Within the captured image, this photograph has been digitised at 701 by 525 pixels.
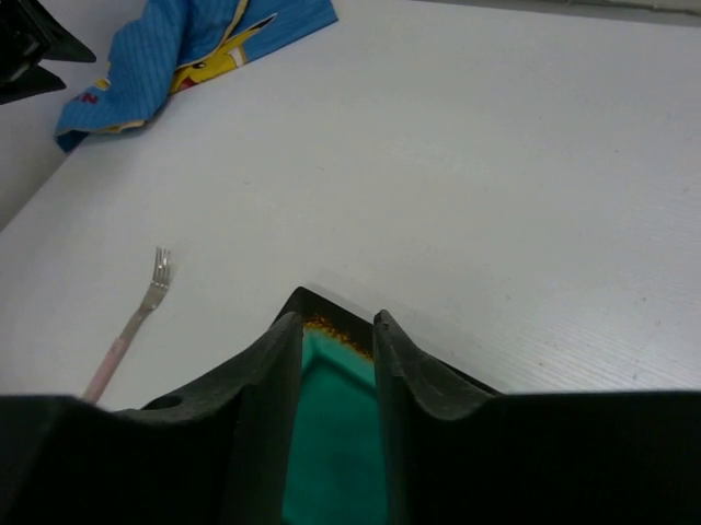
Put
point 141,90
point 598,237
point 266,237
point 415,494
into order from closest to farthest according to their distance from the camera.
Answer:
1. point 415,494
2. point 598,237
3. point 266,237
4. point 141,90

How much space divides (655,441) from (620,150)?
0.41 metres

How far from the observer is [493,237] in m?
0.37

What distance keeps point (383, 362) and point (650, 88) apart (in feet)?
1.39

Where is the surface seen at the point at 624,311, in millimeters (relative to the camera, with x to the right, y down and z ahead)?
(197, 33, 311)

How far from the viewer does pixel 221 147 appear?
0.53 meters

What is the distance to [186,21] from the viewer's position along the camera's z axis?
587 mm

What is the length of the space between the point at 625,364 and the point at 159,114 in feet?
2.02

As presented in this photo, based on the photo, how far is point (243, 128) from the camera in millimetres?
529

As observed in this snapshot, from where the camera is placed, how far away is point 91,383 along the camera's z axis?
42.0 centimetres

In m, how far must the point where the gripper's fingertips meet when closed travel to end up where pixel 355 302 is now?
0.23

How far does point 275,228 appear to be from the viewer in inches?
17.45

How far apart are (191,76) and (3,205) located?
31.9 cm

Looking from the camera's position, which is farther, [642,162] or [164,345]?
[164,345]

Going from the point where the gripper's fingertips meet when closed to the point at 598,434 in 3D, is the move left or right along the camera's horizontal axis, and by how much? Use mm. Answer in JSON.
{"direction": "right", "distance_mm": 23}

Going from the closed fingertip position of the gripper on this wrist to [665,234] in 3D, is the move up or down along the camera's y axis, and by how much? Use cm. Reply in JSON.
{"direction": "up", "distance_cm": 4.3}

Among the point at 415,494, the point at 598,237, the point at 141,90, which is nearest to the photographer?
the point at 415,494

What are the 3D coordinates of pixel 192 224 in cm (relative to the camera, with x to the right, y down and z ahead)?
(-17.9, -4.6, 48.2)

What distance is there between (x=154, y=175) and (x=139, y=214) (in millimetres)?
58

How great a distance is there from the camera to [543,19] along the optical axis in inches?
18.35

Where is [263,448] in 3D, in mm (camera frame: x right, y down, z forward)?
(-18, 37, 88)

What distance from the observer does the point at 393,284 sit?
0.38 m

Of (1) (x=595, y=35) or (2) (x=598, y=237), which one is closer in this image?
(2) (x=598, y=237)

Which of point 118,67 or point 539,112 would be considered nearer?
point 539,112

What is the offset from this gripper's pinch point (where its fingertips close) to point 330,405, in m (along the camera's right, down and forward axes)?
(-0.012, 0.089, 0.186)

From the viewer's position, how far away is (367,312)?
372 mm

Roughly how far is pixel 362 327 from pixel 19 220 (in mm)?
533
